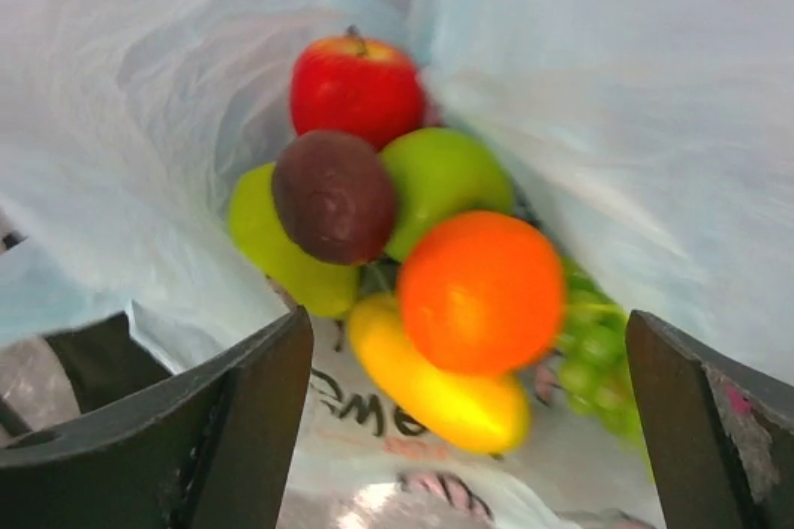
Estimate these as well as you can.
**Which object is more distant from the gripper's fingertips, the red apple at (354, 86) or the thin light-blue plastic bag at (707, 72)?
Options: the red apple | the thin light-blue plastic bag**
the red apple

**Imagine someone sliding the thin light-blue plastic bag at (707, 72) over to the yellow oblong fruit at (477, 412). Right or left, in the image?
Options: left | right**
left

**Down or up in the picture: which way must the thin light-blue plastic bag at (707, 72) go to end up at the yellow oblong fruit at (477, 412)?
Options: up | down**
down

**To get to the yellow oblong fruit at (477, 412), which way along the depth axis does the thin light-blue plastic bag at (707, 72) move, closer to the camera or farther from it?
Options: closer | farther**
farther

